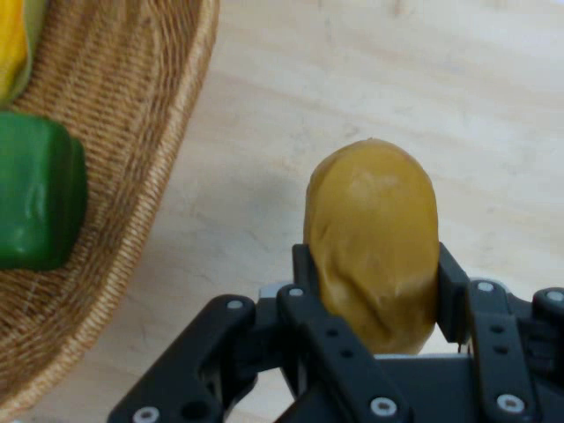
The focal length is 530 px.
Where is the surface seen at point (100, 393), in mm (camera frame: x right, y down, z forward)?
(-107, 108, 316)

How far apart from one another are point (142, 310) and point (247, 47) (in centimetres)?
18.8

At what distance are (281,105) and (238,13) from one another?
0.243 ft

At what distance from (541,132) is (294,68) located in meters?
0.168

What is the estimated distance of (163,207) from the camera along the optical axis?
0.342 metres

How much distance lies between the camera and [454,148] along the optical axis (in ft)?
1.153

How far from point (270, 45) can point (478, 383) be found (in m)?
0.306

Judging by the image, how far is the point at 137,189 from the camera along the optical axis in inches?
12.95

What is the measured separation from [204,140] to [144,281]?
0.324 feet

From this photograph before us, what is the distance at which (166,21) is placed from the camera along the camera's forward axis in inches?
13.44

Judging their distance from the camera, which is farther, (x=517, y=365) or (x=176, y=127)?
(x=176, y=127)

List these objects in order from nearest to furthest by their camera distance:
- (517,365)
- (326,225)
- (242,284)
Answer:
(517,365)
(326,225)
(242,284)

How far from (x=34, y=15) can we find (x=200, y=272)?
0.182 m

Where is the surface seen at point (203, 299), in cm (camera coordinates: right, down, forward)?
(-4.9, 5.5, 33.0)

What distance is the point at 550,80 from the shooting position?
14.28 inches

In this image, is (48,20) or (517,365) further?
(48,20)

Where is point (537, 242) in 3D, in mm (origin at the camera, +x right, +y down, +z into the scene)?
(159, 20, 337)

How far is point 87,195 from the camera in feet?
1.098

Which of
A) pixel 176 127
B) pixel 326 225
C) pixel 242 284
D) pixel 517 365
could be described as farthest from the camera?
pixel 242 284

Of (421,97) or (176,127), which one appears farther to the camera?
(421,97)

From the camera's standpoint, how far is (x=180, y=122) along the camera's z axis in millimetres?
263

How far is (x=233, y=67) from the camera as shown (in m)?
0.364

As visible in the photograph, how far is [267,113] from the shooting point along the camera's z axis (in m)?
0.356
